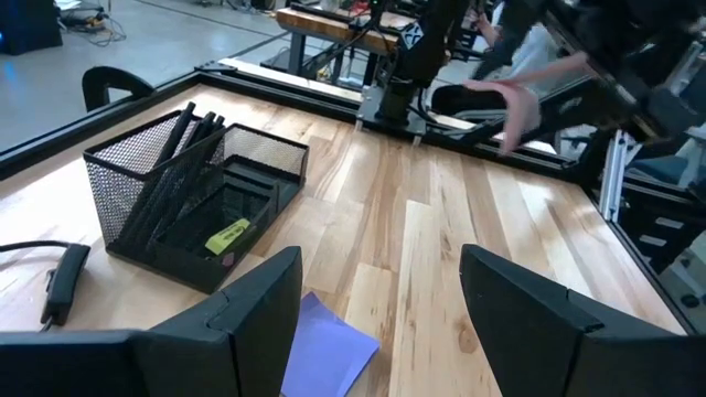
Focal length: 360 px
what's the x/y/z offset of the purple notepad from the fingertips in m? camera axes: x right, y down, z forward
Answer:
(-0.028, 0.101, 0.172)
